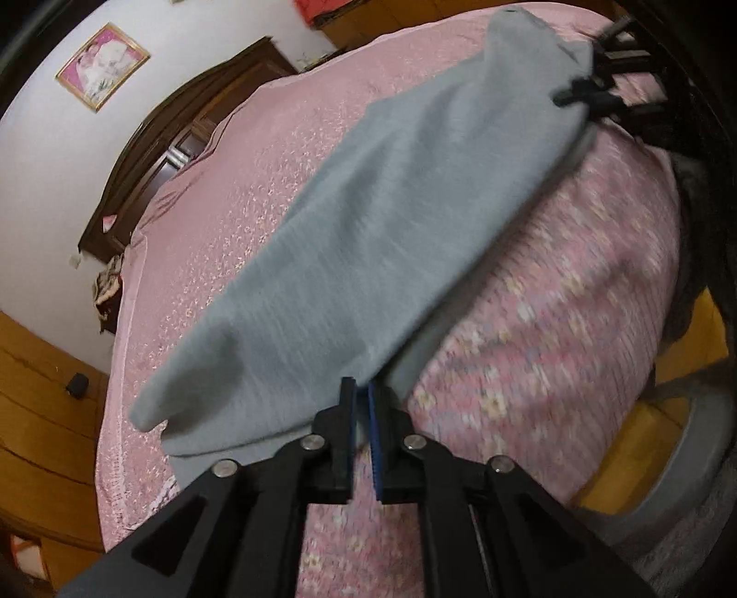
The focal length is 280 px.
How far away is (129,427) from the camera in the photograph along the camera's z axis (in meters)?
0.402
